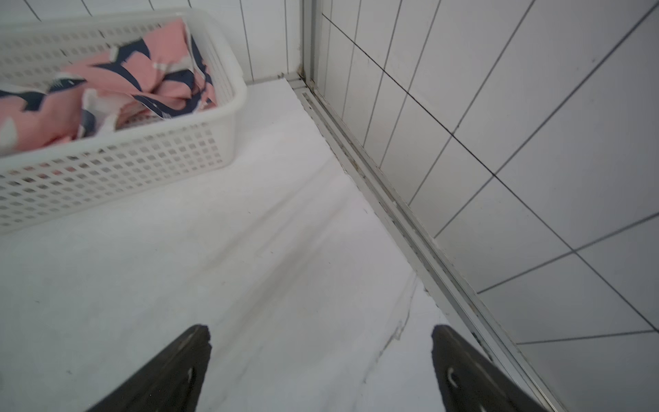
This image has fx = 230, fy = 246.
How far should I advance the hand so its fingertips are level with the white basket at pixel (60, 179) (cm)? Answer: 15.3 centimeters.
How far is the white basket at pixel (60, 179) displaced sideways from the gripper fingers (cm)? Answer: Left: 26.6 centimeters.
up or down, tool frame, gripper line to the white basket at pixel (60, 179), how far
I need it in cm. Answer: Up: 0.7 centimeters.
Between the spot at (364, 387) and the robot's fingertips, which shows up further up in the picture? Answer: The robot's fingertips.
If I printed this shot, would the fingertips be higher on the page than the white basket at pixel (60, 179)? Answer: No.
